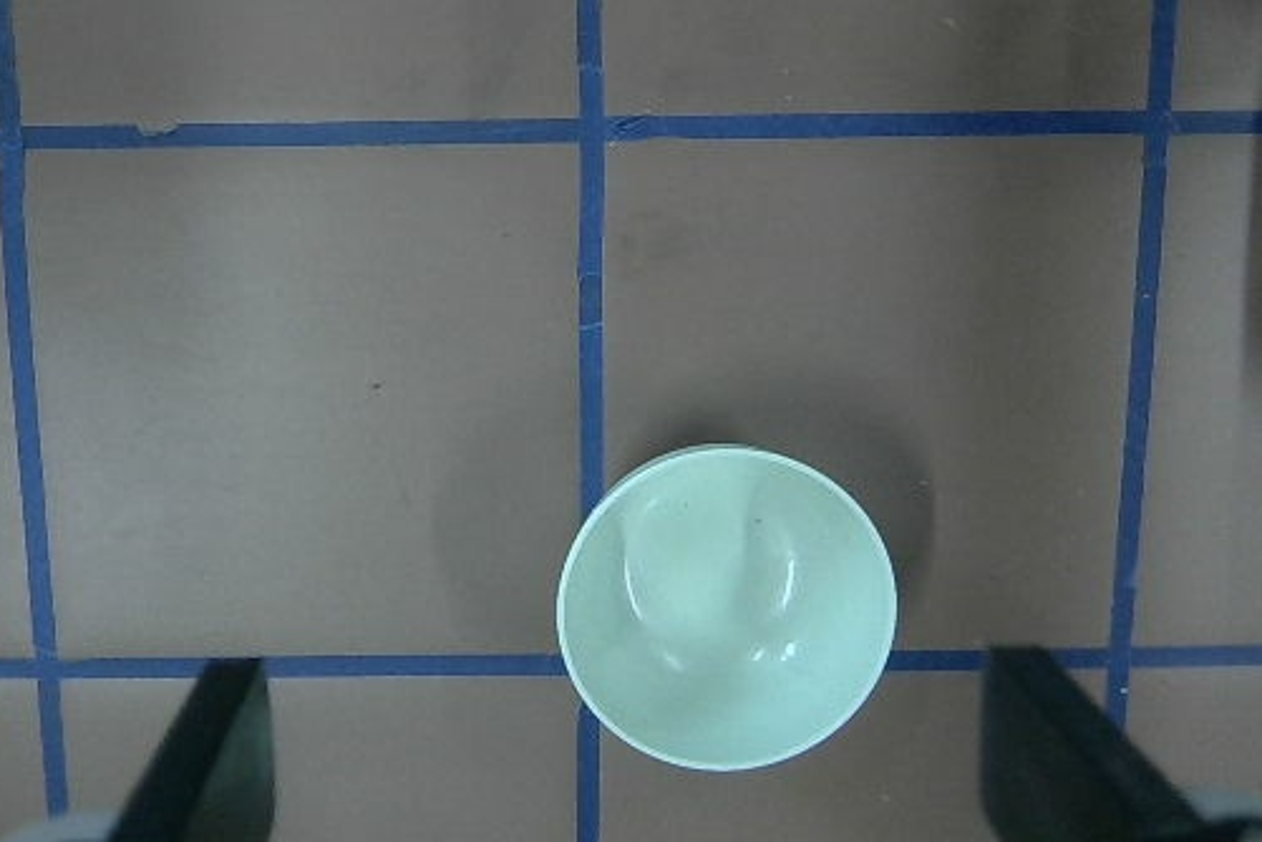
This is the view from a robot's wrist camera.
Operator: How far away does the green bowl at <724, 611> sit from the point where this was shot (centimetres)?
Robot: It's about 51.8 centimetres away.
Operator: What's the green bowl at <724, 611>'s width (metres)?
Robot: I'd estimate 0.131 metres.
